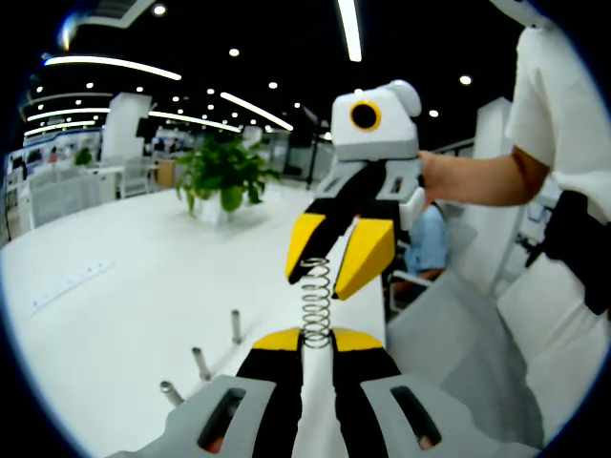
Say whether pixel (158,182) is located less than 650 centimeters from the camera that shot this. Yes
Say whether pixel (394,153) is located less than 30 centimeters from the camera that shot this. Yes
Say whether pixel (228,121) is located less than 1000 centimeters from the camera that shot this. Yes
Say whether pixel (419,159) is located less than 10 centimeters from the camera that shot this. No
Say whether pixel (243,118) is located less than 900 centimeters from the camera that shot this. Yes
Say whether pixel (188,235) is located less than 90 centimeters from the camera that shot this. Yes
